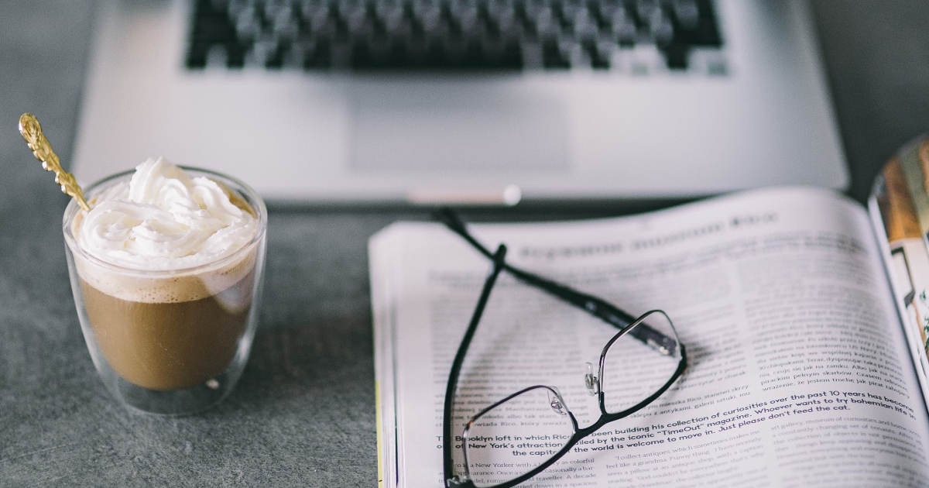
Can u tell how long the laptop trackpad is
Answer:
0.110 m
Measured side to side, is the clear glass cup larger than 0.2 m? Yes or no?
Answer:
no
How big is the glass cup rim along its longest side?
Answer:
0.079 m
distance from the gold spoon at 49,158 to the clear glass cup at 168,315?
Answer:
0.074 m
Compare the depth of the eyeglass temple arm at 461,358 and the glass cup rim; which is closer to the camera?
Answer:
the glass cup rim
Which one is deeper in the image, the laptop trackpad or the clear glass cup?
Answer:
the laptop trackpad
